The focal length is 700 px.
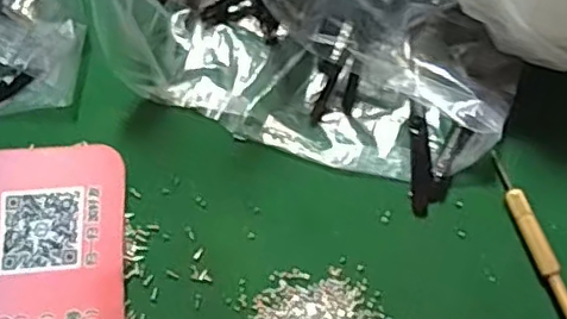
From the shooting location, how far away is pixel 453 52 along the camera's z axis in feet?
1.112

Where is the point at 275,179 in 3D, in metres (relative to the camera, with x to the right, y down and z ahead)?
(-0.004, 0.009, 0.339)

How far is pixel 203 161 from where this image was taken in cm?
34.1

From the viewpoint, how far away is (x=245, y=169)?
1.114 feet

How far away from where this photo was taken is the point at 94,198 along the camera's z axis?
0.331m

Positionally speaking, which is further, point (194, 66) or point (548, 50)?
point (194, 66)

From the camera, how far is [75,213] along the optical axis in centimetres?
32.8

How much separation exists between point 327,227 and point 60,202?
12.6 centimetres

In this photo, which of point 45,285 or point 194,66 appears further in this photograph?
point 194,66

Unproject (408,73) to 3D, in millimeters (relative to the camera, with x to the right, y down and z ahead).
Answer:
(62, -43, 347)

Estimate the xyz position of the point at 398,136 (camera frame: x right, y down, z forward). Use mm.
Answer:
(56, -11, 345)

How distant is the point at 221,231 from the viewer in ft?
1.088

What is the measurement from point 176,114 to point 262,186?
5.6cm

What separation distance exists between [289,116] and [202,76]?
0.157 feet

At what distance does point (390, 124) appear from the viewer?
0.346 meters

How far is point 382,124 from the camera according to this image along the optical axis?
1.137 ft

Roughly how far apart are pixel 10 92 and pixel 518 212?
9.89 inches

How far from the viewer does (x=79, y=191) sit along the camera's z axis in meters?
0.331

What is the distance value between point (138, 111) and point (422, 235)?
0.150m
